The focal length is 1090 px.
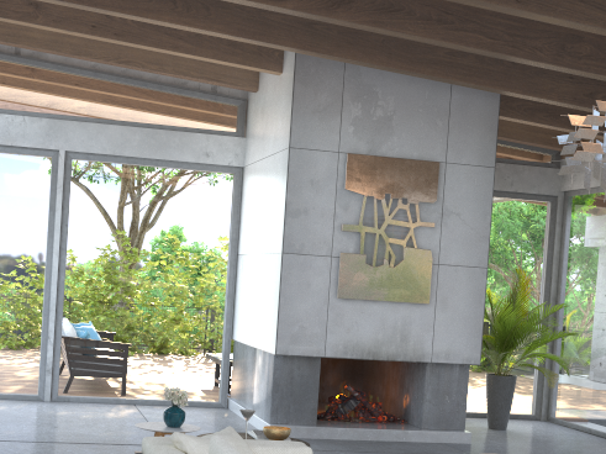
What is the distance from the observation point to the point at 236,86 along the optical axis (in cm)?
1167

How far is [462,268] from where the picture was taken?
34.6 ft

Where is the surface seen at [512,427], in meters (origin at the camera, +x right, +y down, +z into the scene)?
(2.34, 2.23, 12.08)

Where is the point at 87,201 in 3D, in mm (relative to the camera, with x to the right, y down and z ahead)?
(-2321, -268, 11787)

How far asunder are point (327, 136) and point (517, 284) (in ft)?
12.8

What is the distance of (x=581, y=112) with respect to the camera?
11.4m

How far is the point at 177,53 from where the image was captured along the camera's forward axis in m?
10.4

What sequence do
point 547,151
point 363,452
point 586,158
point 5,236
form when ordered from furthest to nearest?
point 547,151, point 5,236, point 363,452, point 586,158

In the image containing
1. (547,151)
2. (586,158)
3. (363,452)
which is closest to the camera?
(586,158)

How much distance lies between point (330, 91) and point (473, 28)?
1.92 metres

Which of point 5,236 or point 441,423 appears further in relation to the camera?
point 5,236

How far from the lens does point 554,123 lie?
446 inches

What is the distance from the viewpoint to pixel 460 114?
1058 centimetres

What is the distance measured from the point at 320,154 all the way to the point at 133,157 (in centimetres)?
260

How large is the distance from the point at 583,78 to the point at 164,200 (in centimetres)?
457

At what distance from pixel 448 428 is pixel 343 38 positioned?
386 centimetres

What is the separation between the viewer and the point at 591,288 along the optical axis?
40.3 ft

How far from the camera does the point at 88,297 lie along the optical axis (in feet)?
38.6

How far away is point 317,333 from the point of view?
1016cm

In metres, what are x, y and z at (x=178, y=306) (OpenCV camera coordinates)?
(-1.37, 0.88, 11.99)

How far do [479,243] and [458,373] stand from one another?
1276 mm

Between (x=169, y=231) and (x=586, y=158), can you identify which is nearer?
(x=586, y=158)
